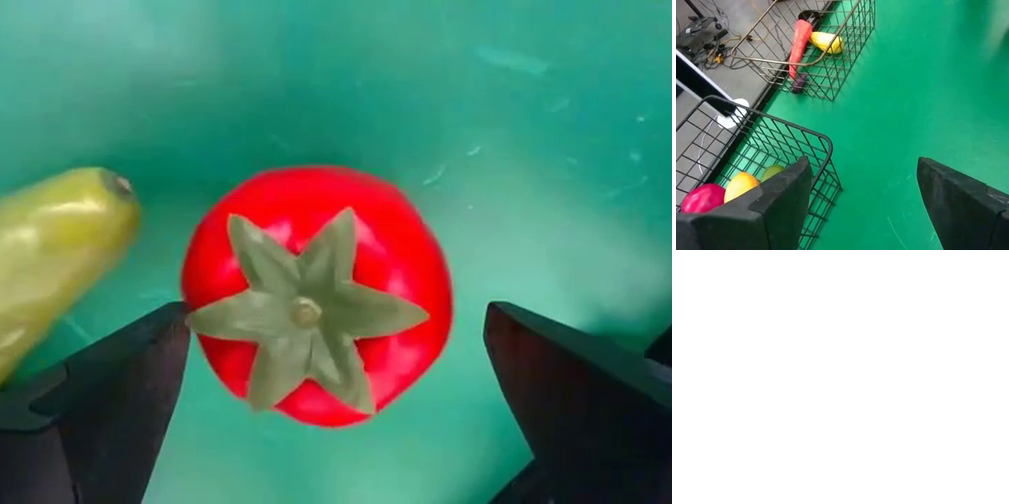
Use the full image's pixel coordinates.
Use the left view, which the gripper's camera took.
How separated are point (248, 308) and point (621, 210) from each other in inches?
5.23

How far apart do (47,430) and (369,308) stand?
0.06 m

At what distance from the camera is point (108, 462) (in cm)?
6.8

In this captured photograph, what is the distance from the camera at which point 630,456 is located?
74 mm

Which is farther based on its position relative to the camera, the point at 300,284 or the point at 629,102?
the point at 629,102

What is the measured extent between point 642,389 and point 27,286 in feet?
0.45

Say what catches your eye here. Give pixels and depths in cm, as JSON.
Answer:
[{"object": "red tomato", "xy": [315, 315], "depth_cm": 9.4}]

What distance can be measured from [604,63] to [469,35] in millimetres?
42

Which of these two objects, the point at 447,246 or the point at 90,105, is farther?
the point at 447,246

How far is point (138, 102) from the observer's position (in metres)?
0.14

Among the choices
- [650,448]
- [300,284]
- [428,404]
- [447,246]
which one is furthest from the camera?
[428,404]

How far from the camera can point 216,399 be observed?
18.5cm

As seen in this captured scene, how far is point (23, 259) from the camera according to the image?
113 mm

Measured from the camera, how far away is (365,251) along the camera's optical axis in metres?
0.10

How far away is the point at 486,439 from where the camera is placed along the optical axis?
0.648 ft

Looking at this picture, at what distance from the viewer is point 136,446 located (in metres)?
0.08

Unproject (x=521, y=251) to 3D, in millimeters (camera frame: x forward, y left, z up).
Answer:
(163, -64, 0)

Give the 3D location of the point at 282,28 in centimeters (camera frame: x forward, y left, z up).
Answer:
(13.1, 1.6, 6.5)
